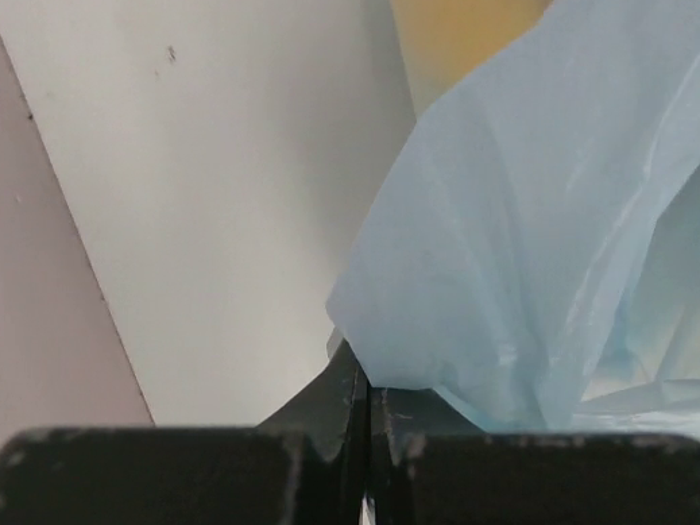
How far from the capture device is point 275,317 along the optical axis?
30.9 centimetres

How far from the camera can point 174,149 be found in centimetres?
29.9

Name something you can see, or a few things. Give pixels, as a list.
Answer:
- plastic bag [587,217]

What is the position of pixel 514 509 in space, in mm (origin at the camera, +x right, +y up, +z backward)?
(10, -15, -31)

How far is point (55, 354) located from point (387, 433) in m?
0.35

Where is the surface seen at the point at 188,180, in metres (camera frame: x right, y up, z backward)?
(-0.091, 0.047, -0.302)

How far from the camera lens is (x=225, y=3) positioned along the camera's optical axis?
26.7 centimetres

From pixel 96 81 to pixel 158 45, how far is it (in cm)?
4.7

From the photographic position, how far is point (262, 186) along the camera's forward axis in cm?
28.8

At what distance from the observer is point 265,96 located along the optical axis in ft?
0.90

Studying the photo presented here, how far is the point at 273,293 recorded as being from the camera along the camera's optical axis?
30.5cm

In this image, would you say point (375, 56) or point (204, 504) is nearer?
point (204, 504)

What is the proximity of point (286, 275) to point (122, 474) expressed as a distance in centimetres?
26.6

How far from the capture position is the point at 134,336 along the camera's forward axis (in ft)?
1.14

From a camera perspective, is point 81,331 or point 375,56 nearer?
point 375,56

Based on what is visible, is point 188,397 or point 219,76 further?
point 188,397

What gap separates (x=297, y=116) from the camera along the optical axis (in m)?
0.27

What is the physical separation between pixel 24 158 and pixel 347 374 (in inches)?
13.81
